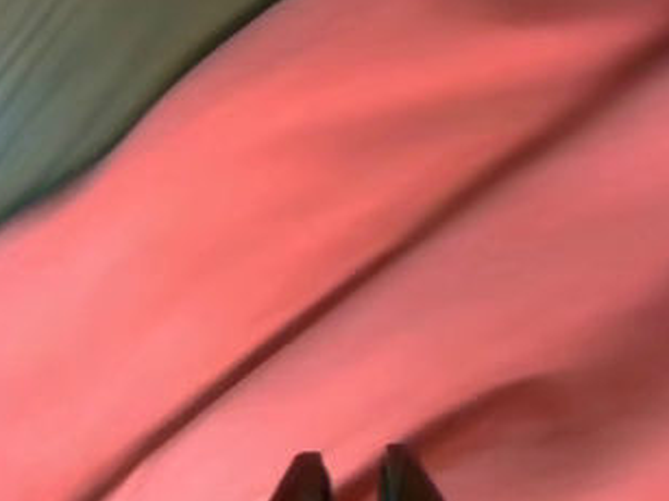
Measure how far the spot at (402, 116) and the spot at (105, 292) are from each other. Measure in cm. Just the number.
13.0
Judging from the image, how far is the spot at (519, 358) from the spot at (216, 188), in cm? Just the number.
10.1
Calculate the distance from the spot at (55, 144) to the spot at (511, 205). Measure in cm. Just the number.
15.4
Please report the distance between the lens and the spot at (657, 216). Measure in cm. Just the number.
16.0
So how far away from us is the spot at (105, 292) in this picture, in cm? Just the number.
25.1
